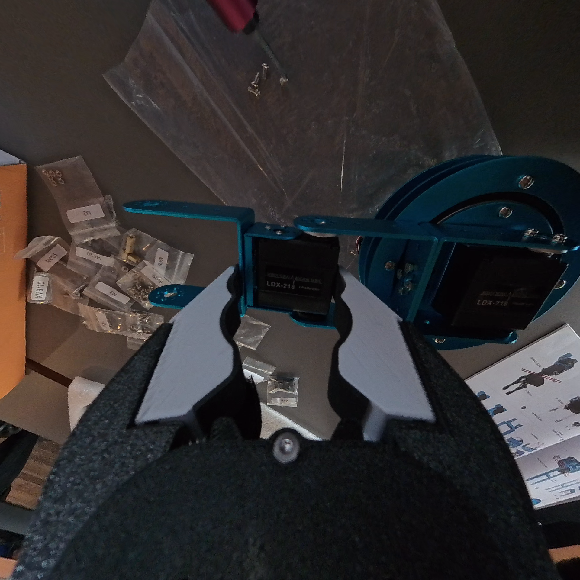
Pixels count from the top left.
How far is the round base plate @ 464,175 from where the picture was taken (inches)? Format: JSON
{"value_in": 4.6}
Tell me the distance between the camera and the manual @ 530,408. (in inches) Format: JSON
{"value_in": 12.3}
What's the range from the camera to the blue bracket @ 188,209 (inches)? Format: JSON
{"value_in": 4.7}
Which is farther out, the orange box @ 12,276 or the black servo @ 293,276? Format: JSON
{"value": "orange box"}
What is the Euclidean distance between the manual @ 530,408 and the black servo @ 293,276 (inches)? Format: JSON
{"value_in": 15.5}
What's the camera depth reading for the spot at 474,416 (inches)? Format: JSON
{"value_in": 2.4}
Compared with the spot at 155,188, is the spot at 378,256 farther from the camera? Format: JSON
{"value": false}
